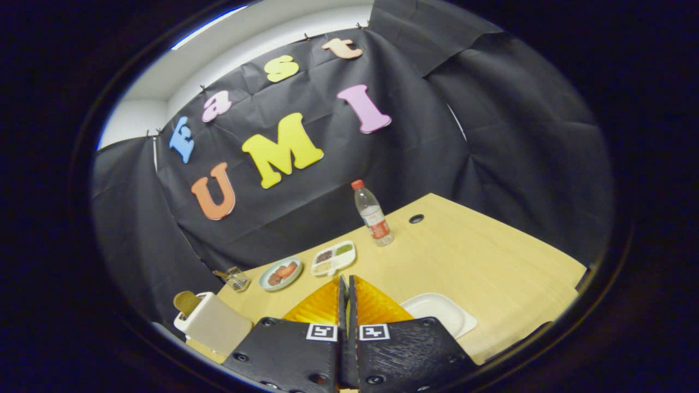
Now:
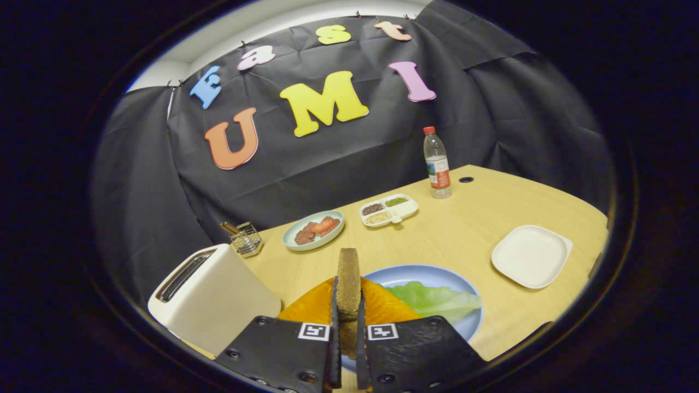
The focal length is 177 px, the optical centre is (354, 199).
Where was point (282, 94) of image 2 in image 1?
[243, 147]
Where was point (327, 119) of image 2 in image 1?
[287, 168]
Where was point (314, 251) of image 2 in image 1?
[278, 291]
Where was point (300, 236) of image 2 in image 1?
[271, 278]
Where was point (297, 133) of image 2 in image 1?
[264, 185]
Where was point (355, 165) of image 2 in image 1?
[318, 209]
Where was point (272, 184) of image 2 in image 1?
[253, 230]
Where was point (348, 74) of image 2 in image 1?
[298, 116]
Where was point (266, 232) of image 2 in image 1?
[252, 271]
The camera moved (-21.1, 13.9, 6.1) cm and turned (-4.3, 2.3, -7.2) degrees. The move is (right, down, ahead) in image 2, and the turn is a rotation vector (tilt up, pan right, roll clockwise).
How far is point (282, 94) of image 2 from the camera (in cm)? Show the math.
Same point in image 1: (243, 147)
Lens distortion: too large to triangulate
Estimated depth ≈ 64.2 cm
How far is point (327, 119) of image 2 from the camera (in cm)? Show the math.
Same point in image 1: (287, 168)
Lens distortion: too large to triangulate
Estimated depth ≈ 70.8 cm
